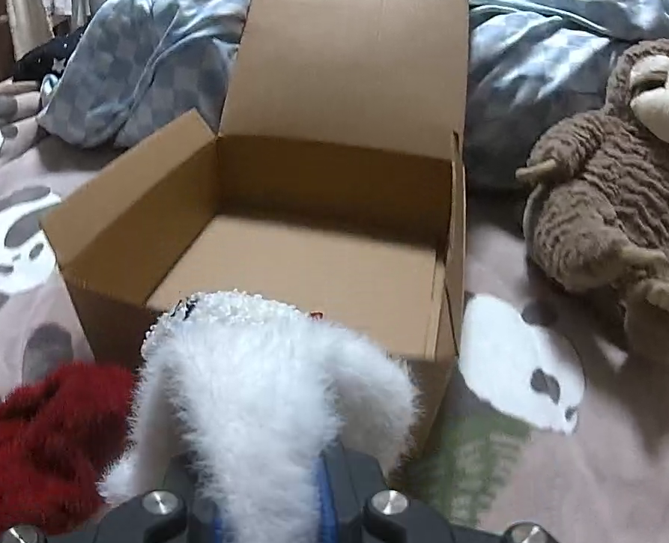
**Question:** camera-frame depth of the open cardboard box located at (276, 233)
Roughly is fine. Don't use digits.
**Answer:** seventeen inches

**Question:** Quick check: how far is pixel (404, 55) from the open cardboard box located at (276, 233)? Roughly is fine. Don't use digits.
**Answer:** eight inches

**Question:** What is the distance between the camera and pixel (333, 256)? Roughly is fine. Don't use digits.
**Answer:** sixteen inches

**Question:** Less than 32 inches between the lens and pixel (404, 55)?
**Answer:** yes

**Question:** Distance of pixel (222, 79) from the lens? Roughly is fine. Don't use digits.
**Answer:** seventeen inches

